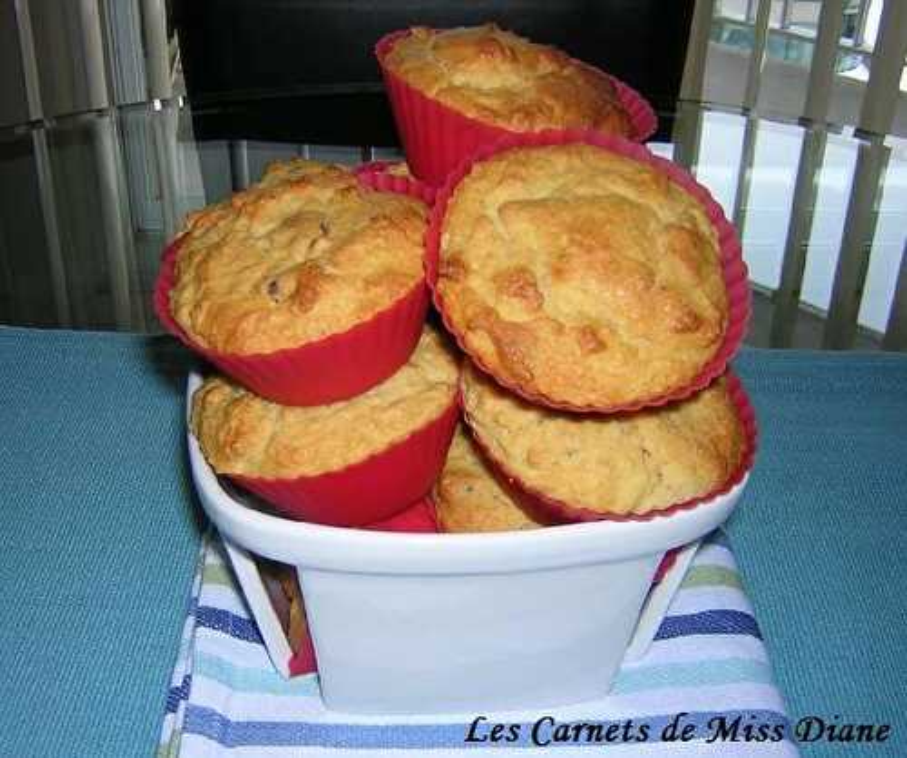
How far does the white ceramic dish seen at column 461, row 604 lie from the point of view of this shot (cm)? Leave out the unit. 34.7
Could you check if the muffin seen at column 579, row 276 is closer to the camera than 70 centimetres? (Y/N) Y
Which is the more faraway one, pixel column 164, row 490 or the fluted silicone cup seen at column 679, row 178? pixel column 164, row 490
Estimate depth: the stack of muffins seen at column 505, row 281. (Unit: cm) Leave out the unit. 34.5
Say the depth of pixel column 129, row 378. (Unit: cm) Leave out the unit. 51.8
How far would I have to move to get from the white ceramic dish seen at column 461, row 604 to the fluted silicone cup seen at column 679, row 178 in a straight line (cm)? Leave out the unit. 11.9
